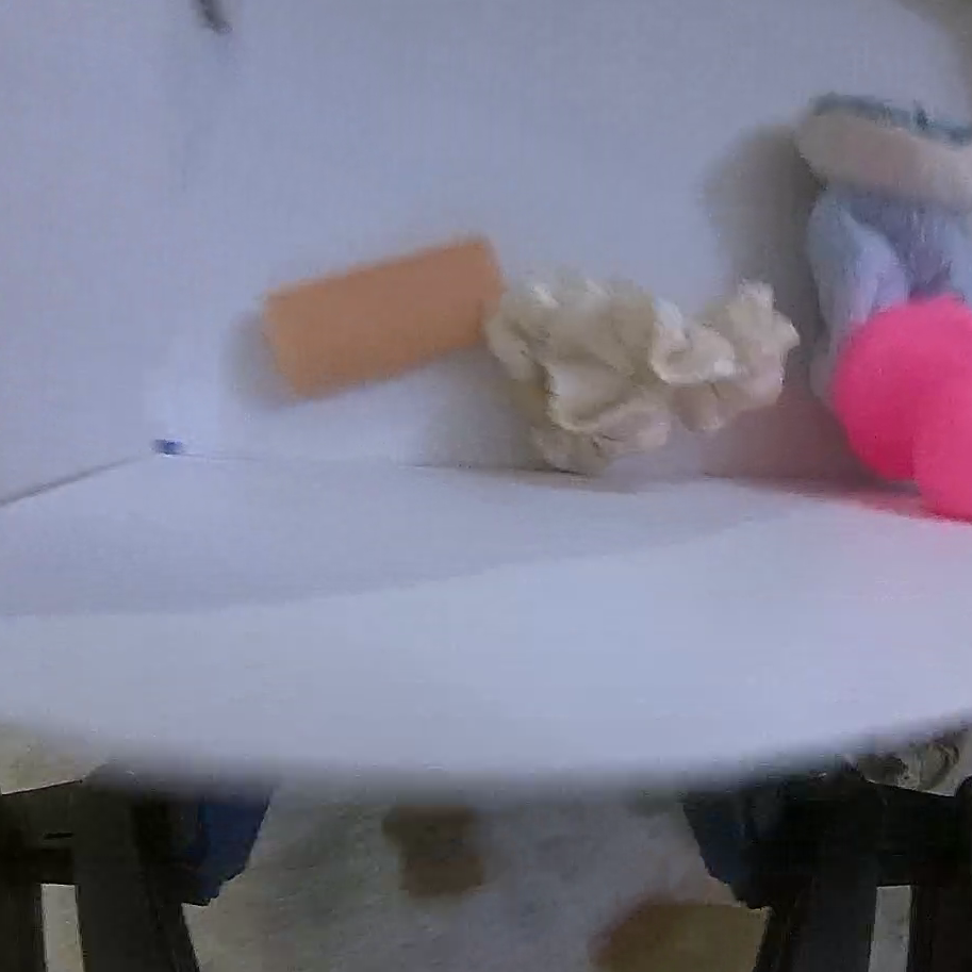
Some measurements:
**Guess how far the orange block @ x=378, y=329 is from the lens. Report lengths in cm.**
~12.7 cm.

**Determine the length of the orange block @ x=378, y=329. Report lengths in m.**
~0.051 m.

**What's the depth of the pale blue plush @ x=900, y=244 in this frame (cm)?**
~13.1 cm.

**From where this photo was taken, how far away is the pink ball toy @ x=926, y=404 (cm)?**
~11.3 cm.

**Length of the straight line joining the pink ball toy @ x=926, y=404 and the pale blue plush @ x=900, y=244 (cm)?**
~4.6 cm.

